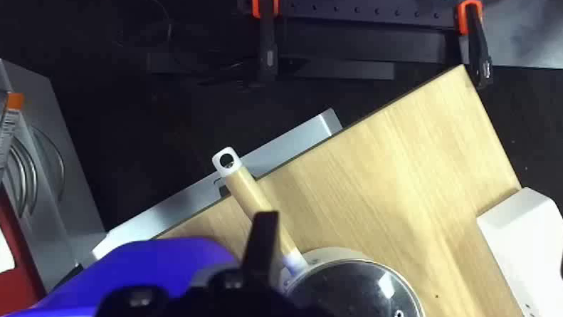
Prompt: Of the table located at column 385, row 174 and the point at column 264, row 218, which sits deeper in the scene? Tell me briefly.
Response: the table located at column 385, row 174

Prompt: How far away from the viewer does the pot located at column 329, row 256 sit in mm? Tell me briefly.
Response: Estimated at 549 mm.

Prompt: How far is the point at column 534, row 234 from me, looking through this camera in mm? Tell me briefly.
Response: I'd say 568 mm.

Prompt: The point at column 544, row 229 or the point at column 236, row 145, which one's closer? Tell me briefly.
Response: The point at column 544, row 229.

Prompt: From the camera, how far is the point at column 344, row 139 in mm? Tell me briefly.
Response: It's about 598 mm away.

